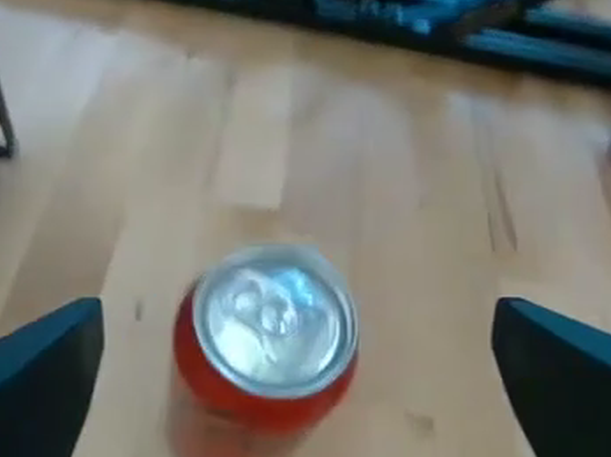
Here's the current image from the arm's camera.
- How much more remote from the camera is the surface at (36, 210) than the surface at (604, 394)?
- 9 inches
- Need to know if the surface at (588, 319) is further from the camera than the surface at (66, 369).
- yes
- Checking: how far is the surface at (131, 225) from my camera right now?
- 13 inches
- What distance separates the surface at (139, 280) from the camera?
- 12 inches
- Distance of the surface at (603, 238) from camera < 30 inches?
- yes
